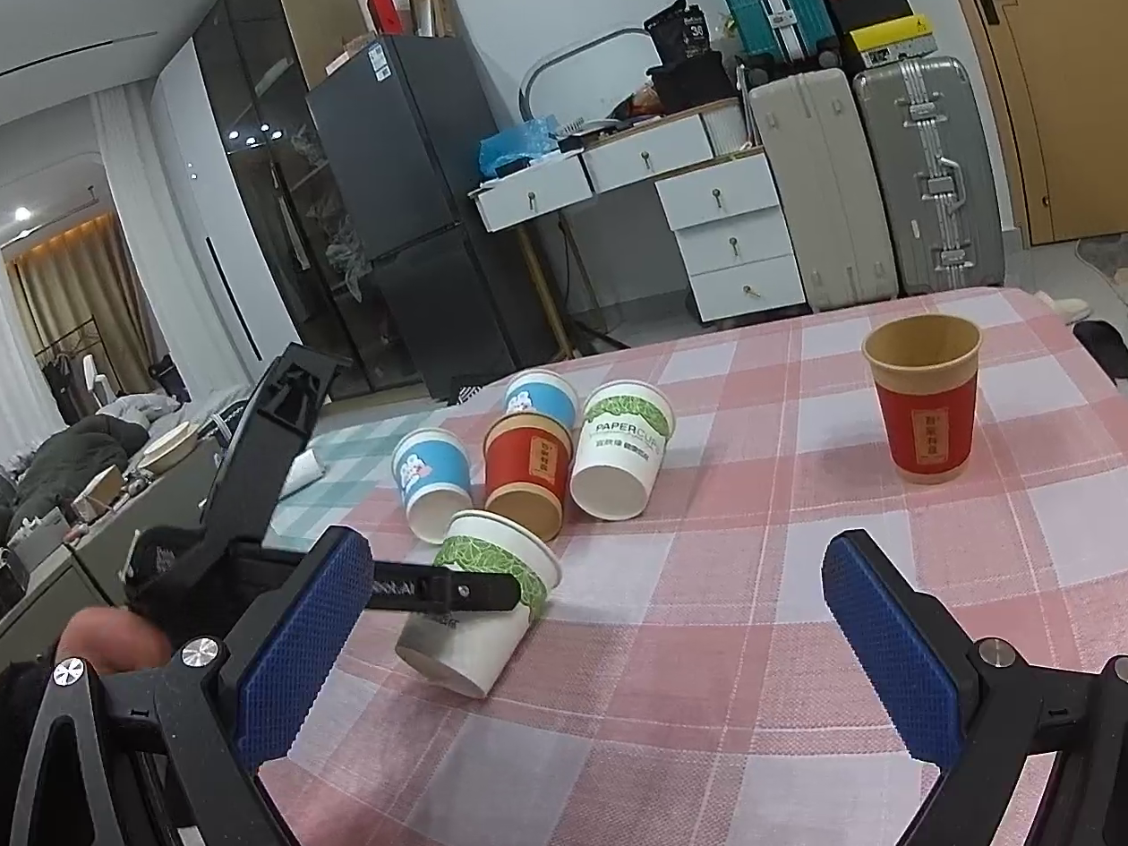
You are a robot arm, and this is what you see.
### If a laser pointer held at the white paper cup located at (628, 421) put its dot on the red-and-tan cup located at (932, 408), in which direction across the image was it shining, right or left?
right

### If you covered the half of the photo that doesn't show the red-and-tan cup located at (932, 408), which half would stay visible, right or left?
right

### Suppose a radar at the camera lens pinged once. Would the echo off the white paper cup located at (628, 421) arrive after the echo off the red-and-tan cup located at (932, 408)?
yes

